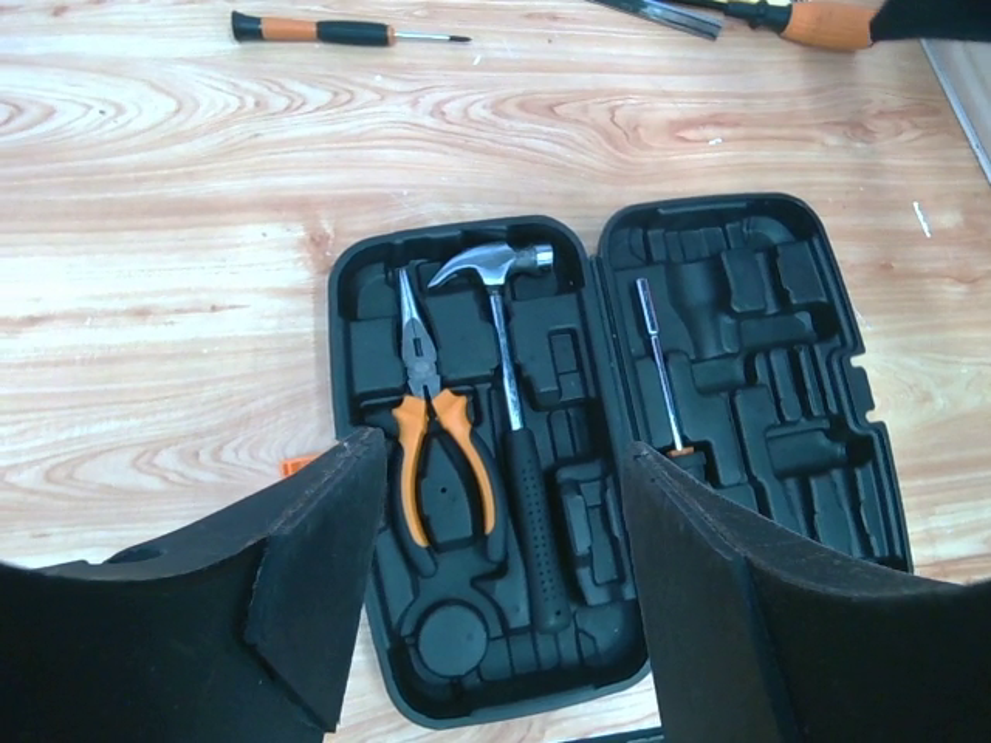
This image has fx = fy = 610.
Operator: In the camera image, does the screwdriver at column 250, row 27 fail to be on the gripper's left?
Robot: no
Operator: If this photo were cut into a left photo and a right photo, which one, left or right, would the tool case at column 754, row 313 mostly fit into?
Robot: right
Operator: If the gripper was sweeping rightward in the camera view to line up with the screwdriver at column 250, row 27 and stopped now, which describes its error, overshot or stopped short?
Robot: overshot
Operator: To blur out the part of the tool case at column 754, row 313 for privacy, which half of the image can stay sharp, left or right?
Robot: left
